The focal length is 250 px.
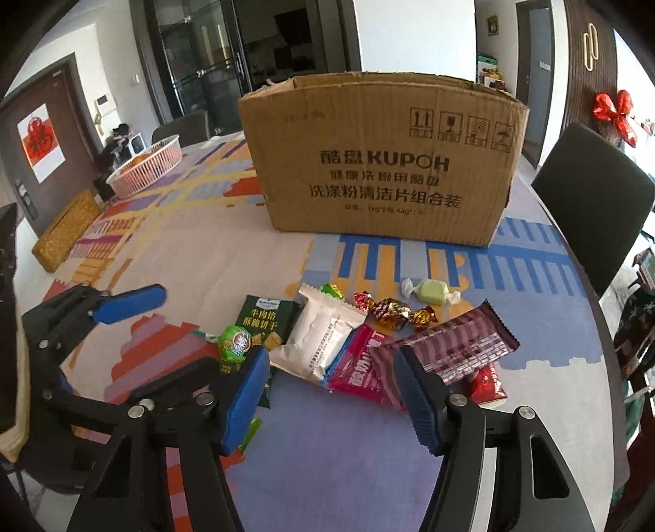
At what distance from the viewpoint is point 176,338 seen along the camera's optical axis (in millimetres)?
202

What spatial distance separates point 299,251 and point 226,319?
0.326 ft

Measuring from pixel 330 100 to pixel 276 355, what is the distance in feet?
0.595

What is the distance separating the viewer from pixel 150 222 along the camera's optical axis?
36.2cm

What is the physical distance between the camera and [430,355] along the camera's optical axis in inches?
5.61

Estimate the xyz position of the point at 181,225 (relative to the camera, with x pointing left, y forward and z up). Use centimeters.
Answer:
(22.7, 32.8, 8.6)

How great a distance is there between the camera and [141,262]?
0.289 metres

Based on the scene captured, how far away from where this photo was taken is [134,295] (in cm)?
13.3

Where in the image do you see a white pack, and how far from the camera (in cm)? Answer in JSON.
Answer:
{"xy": [324, 337], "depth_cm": 15.7}

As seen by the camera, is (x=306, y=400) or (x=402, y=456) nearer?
(x=402, y=456)

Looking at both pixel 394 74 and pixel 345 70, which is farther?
pixel 345 70

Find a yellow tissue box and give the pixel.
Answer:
(67, 231)

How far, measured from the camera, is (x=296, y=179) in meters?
0.213

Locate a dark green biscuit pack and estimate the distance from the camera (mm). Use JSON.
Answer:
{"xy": [265, 323], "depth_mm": 188}

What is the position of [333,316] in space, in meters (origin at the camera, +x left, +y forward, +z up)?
(-0.001, 0.166, -0.023)

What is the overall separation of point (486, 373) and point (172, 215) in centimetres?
46.4

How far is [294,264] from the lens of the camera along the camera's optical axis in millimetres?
242

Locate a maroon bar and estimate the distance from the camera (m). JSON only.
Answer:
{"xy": [454, 348], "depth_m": 0.142}

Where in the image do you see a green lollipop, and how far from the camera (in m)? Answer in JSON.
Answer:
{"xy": [235, 343], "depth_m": 0.158}

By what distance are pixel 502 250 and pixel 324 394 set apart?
22.4 centimetres

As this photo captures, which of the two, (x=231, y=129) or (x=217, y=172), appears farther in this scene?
(x=231, y=129)

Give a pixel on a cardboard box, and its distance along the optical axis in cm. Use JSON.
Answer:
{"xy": [380, 163], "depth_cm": 18.2}

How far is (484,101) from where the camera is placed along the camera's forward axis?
116 millimetres
